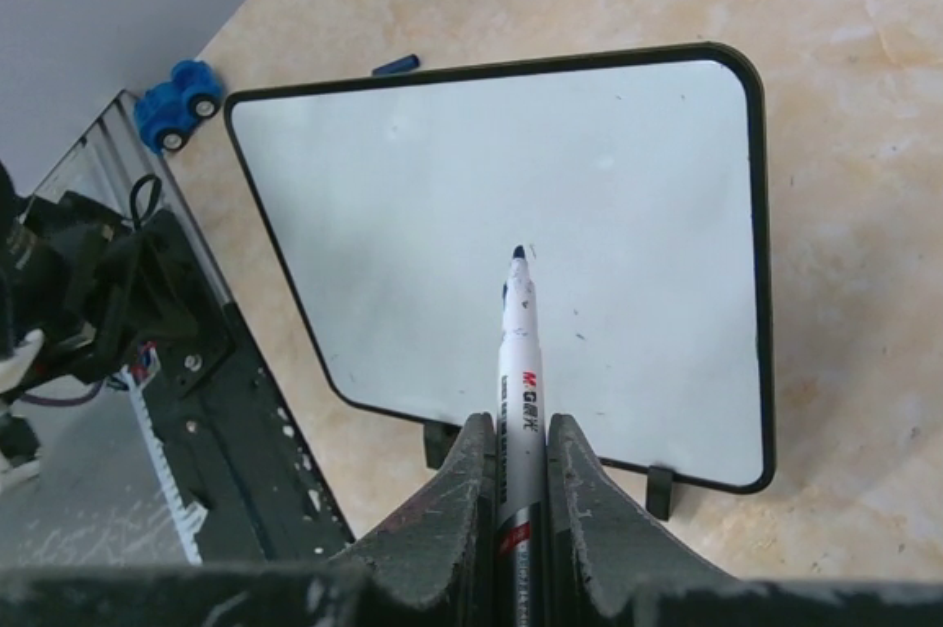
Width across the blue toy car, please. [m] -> 0.053
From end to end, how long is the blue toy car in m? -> 0.097
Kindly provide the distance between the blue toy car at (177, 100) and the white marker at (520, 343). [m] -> 0.665
